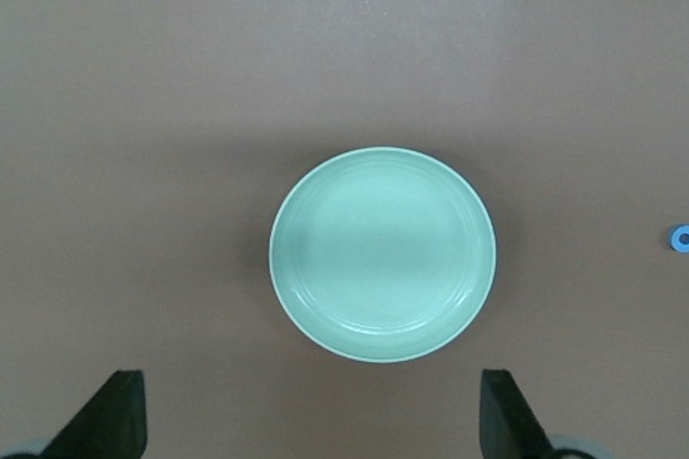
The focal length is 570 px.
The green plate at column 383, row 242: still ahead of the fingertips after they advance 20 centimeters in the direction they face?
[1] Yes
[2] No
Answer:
[1] Yes
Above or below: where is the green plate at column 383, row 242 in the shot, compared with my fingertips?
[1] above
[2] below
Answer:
[1] above
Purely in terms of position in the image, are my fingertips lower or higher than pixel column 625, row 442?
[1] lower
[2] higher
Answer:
[2] higher
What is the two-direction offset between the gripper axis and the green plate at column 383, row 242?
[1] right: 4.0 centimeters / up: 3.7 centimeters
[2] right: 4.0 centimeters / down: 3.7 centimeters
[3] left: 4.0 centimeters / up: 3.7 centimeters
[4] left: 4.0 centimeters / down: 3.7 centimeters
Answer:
[2] right: 4.0 centimeters / down: 3.7 centimeters
